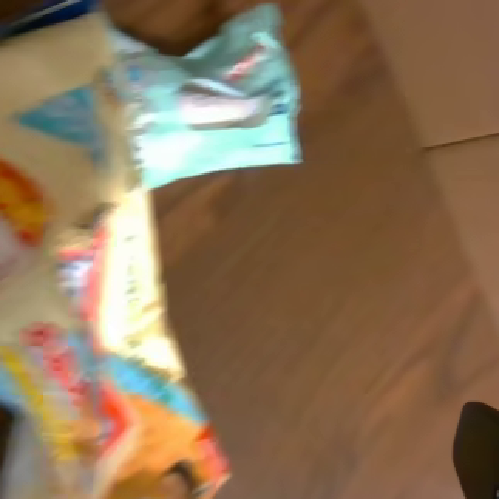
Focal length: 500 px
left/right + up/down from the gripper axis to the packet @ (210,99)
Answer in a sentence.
Aiming the tool tip at the packet @ (210,99) without moving forward requires 1.0 centimetres right and 5.0 centimetres up.
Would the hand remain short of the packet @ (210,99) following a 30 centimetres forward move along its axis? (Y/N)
N
